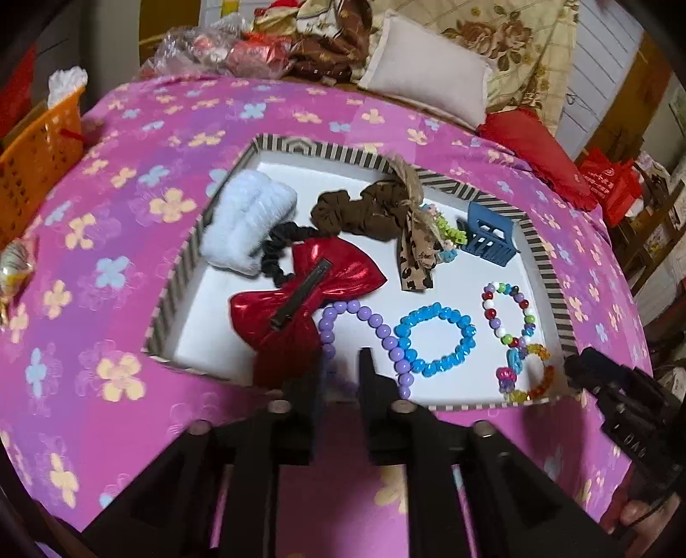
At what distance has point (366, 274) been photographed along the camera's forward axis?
17.6 cm

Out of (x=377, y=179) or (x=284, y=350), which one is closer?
(x=284, y=350)

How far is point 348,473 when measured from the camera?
0.128m

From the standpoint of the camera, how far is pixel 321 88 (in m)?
0.437

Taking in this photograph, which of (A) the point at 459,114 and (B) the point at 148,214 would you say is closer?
(B) the point at 148,214

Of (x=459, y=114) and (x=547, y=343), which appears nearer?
(x=547, y=343)

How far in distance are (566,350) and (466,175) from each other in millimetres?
286

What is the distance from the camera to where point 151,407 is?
4.70 inches

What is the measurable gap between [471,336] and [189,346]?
20.4 cm

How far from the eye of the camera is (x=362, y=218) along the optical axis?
20.9cm

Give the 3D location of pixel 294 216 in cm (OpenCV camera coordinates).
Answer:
(-4.2, -6.2, 21.6)

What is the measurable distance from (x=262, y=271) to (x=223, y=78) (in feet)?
1.904

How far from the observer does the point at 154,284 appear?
0.526 feet

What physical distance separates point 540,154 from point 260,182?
72.3cm

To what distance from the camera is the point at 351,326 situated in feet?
0.583

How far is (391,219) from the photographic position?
20.9 cm

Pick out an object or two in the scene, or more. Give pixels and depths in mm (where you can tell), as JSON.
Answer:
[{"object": "red bow clip", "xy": [300, 301], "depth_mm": 151}, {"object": "purple bead bracelet", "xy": [388, 339]}]

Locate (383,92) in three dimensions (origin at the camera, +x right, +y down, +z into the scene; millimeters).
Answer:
(112, -548, 584)
